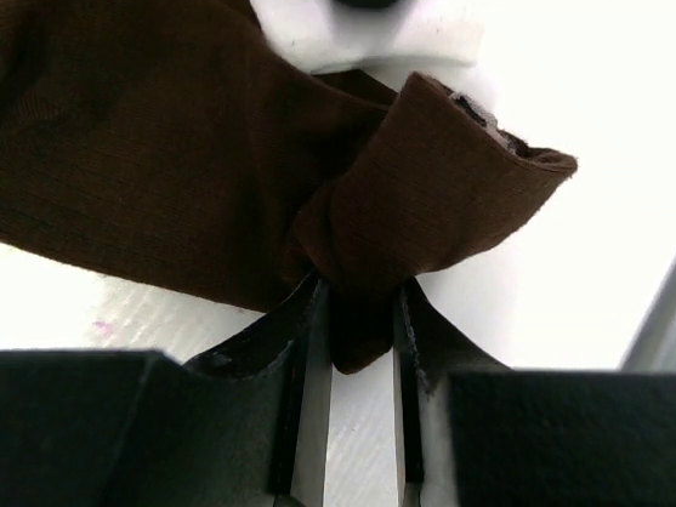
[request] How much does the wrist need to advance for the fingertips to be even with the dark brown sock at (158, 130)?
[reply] 0.8 in along the approach axis.
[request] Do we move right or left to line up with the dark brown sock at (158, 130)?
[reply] For the dark brown sock at (158, 130), it's left.
